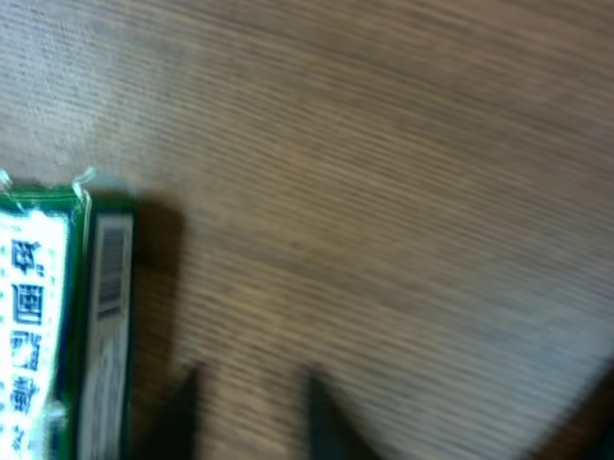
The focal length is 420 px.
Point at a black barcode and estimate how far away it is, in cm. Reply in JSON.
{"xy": [110, 270], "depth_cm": 10.4}
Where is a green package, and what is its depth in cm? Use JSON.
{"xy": [54, 231], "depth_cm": 9.1}
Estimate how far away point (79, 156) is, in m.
0.124
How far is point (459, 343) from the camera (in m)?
0.119
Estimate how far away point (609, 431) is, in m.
0.118
